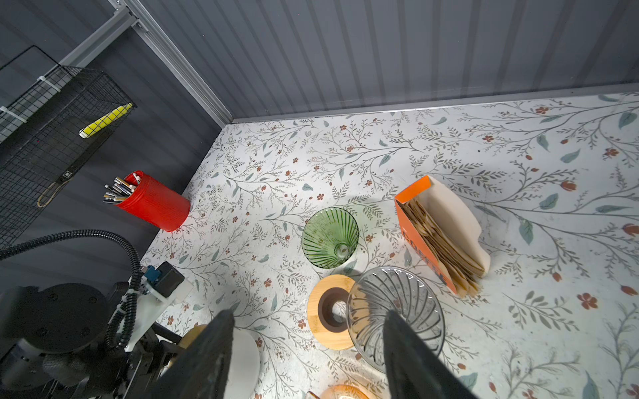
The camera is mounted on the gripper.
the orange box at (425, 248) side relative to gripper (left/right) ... Right.
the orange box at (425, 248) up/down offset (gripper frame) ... Down: 4 inches.
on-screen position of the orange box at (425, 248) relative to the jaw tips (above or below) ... Above.
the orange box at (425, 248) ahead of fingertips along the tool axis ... 7 inches.
